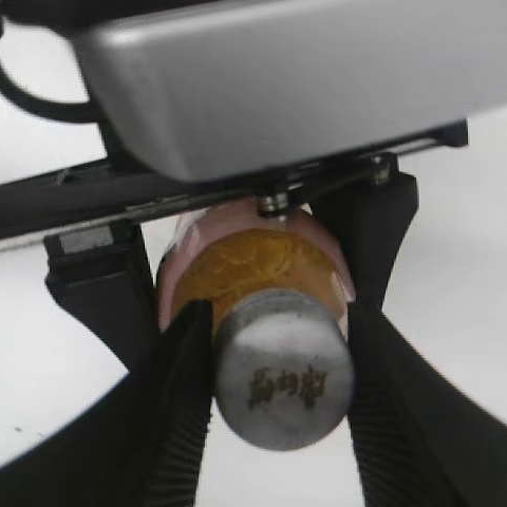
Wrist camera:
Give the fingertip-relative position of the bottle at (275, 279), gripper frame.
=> 0.2 centimetres left / 0.9 centimetres up / 1.4 centimetres forward.
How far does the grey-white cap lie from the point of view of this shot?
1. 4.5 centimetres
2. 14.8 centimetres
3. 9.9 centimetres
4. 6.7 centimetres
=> 3.
